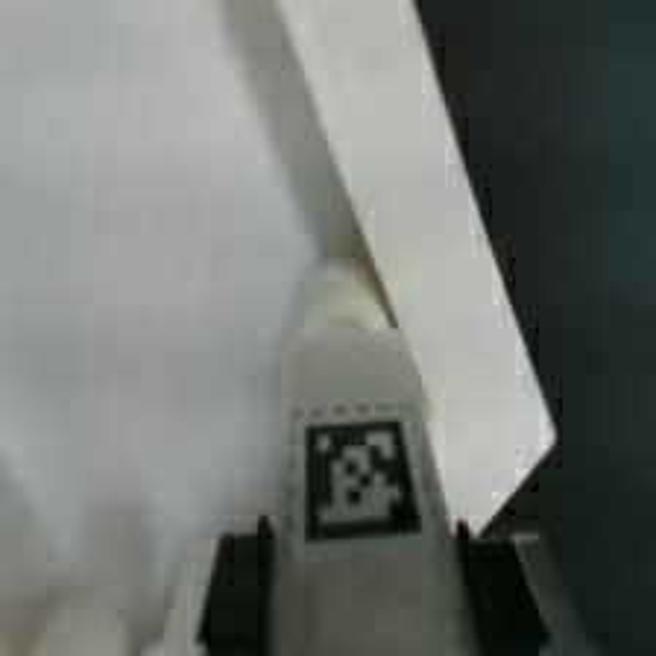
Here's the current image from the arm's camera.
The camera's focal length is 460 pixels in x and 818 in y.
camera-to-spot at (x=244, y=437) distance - 0.160 m
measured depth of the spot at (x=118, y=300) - 0.149 m
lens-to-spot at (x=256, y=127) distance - 0.142 m
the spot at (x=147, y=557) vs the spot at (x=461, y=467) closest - the spot at (x=461, y=467)
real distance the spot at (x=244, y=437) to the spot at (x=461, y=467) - 0.072 m
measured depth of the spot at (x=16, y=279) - 0.147 m
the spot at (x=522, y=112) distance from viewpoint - 0.148 m
